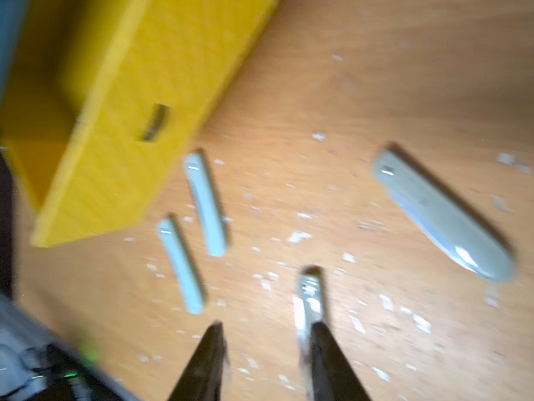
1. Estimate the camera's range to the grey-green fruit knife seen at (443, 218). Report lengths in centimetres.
18 centimetres, roughly.
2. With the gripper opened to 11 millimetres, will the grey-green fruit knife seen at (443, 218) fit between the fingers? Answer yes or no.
no
